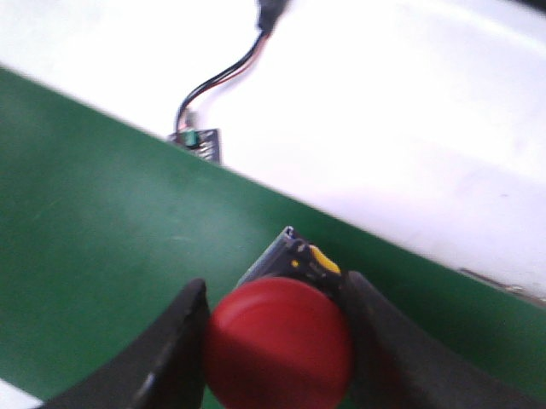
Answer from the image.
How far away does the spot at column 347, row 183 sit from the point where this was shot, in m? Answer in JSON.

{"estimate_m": 0.28}

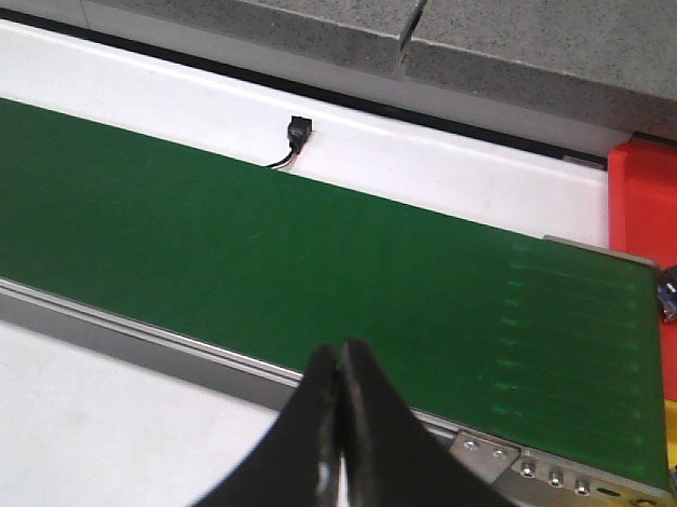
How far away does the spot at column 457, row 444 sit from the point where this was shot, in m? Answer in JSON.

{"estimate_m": 0.31}

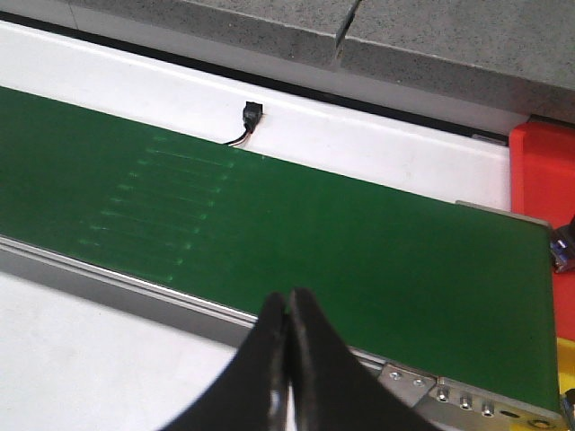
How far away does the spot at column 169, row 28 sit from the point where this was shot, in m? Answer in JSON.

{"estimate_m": 0.54}

